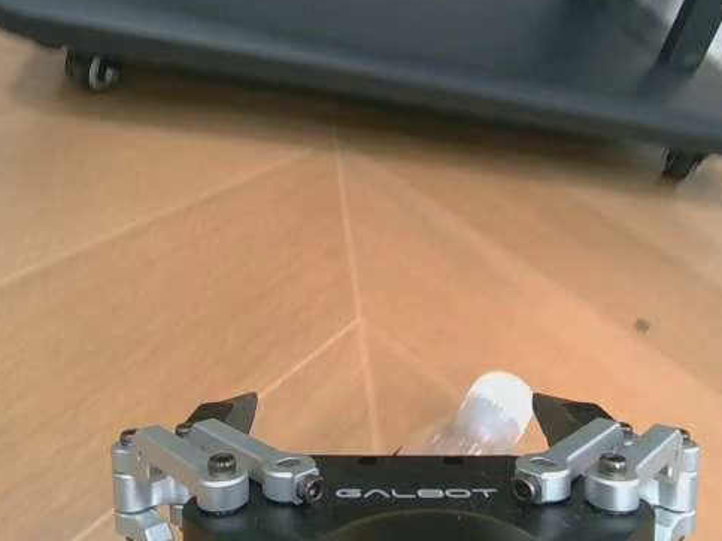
The spot at pixel column 284, row 251 has a depth from the camera of 37.8 cm.
As the crow flies, the spot at pixel column 284, row 251 to the spot at pixel column 296, row 94 is 21.4 cm.
Looking through the camera, the spot at pixel column 158, row 269 is about 34.1 cm away.
Behind the spot at pixel column 146, row 534, at a greater camera distance, sits the spot at pixel column 445, row 321, by 21.3 cm.
The photo places the spot at pixel column 566, row 324 at a depth of 39.7 cm.
